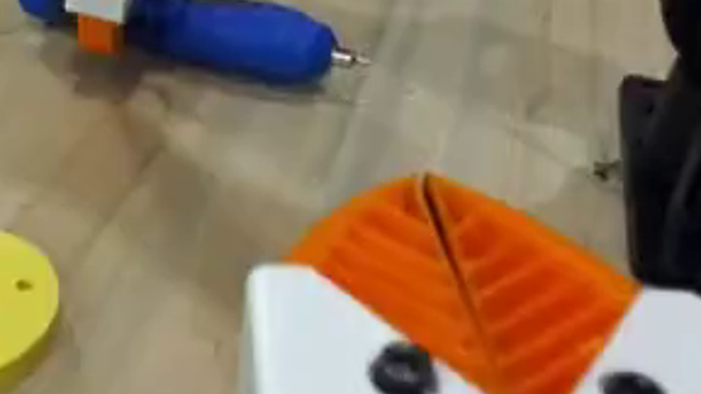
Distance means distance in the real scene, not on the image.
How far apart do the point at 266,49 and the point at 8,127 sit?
15.7cm

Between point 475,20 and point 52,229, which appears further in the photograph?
point 475,20

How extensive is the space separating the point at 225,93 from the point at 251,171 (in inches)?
3.12

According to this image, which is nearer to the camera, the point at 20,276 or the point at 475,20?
the point at 20,276

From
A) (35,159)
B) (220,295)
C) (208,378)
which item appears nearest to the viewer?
(208,378)

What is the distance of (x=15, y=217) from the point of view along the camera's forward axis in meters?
0.413

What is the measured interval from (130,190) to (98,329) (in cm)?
9.6

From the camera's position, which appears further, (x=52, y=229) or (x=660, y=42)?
(x=660, y=42)

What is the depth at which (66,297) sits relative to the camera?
14.88 inches

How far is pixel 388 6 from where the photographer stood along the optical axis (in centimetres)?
66.2

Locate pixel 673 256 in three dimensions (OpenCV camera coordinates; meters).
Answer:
(0.150, 0.028, 0.452)

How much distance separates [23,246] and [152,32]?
20.0cm

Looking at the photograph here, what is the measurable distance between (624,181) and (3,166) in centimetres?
34.0

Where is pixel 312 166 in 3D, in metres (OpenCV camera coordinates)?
(-0.021, -0.017, 0.488)

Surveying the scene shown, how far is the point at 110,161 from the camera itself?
460mm

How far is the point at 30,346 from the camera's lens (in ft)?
1.097

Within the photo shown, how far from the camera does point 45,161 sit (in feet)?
1.478

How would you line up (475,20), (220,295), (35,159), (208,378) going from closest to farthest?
(208,378), (220,295), (35,159), (475,20)

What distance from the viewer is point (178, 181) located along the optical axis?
457 millimetres

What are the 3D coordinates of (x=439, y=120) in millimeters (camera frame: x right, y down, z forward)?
(52, -47, 549)

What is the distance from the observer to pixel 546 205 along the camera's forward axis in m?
0.496

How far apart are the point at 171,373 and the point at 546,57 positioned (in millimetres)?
384

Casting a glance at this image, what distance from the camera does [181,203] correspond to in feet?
1.455
